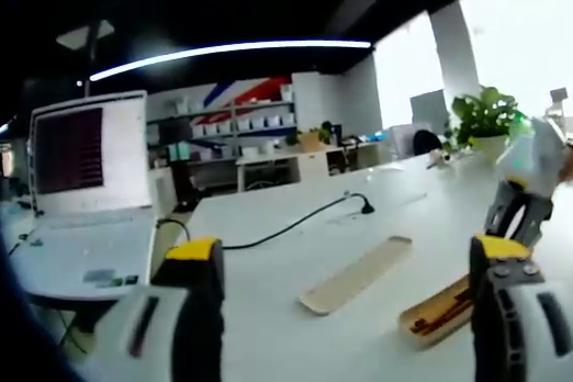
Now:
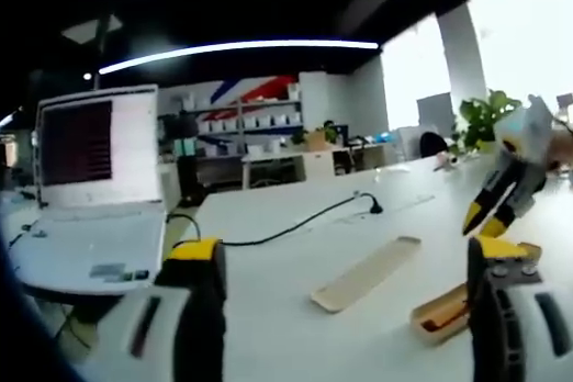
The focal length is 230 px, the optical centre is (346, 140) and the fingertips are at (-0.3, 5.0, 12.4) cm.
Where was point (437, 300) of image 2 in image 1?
[428, 301]
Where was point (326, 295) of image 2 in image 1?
[314, 297]
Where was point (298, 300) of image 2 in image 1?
[290, 302]
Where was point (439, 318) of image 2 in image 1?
[431, 317]
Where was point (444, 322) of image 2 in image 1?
[435, 321]
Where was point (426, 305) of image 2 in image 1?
[416, 308]
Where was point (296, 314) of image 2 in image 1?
[289, 316]
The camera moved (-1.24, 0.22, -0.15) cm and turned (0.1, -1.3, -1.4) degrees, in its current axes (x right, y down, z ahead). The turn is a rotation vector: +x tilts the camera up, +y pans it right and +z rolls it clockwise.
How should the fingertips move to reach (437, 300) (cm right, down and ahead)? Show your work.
Match in image 1: (428, 301)
Lens distortion: too large to triangulate
Estimated depth ≈ 21.7 cm
Right of the camera ≈ 11.2 cm
Down from the camera ≈ 19.8 cm
Offset = (right, down, depth) - fingertips = (11.2, 19.8, 21.7) - (-0.3, 5.0, 12.4) = (11.5, 14.8, 9.3) cm
Between the fingers? no
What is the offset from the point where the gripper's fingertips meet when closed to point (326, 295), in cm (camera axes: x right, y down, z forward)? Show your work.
Match in image 1: (314, 297)
Lens distortion: significant, but it mostly cancels in the depth
Without the rotation = (314, 297) rotated by (-0.1, 1.3, 1.4) degrees = (315, 296)
Shift in x = 315 - 326 = -11 px
Pixels from centre = 315 - 346 = -31 px
Depth = (focal length * move right - pixels from centre * move ahead) / shift = (230 * (-1.24) - (-31) * (-0.15)) / (-11) = (-285.2 - 4.65) / (-11) = -289.85 / (-11) = 26.4 cm
Right of the camera ≈ -2.8 cm
Down from the camera ≈ 21.4 cm
Offset = (right, down, depth) - fingertips = (-2.8, 21.4, 26.4) - (-0.3, 5.0, 12.4) = (-2.5, 16.4, 14.0) cm
Between the fingers? no
